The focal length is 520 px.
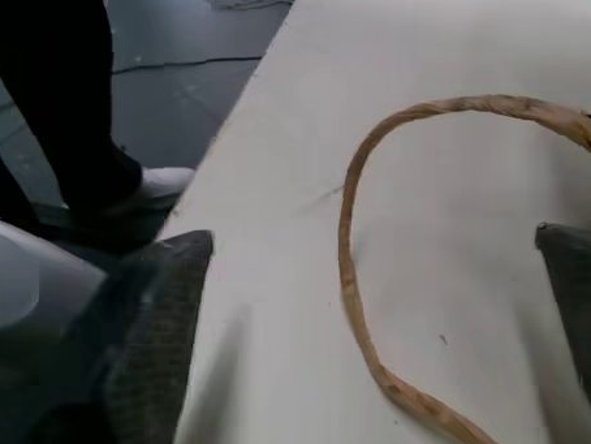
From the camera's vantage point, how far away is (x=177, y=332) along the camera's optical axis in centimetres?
8.2

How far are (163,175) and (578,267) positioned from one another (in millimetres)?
1073

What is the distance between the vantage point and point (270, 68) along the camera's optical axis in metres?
0.221

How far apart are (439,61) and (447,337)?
0.447 ft

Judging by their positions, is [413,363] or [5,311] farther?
[5,311]

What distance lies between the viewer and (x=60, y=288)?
0.317 meters

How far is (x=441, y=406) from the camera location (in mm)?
118

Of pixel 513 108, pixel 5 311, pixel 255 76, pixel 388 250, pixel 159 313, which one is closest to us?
pixel 159 313

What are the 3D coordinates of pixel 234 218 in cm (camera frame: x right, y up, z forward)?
(-1.9, 0.1, 16.3)

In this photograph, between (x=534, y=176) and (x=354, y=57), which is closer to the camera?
(x=534, y=176)

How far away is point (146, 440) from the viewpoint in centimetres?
6.9

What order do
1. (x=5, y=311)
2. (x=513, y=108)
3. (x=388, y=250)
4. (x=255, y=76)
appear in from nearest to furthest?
(x=513, y=108)
(x=388, y=250)
(x=255, y=76)
(x=5, y=311)

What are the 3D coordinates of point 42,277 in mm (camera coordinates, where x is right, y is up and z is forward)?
(-149, -33, 311)

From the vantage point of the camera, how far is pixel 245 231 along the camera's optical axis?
0.519ft

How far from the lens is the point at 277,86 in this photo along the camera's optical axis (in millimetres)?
212

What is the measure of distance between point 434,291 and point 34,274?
0.254m

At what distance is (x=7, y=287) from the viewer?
0.965 ft

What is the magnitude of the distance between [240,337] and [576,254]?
0.082m

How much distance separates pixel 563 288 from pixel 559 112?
3.8cm

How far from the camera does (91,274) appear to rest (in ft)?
1.143

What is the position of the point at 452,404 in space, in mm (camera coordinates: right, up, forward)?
(37, -43, 120)

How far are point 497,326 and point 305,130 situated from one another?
98mm

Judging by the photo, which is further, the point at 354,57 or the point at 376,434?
the point at 354,57
